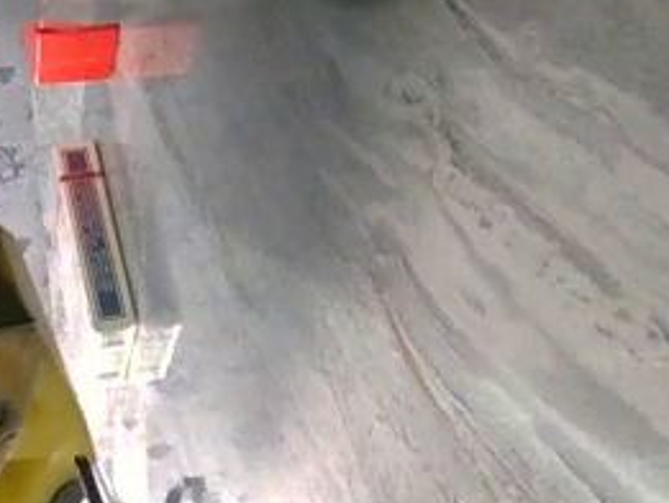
> Estimate the distance from the camera to point column 80, row 39. [inches] No need to be exact.
Depth: 14 inches.
> Estimate the distance from the camera to point column 193, row 206. [inches] No need to be exact.
Depth: 11 inches.
> Estimate the distance from the camera to point column 198, row 168. [inches] No need to be exact.
Depth: 11 inches.
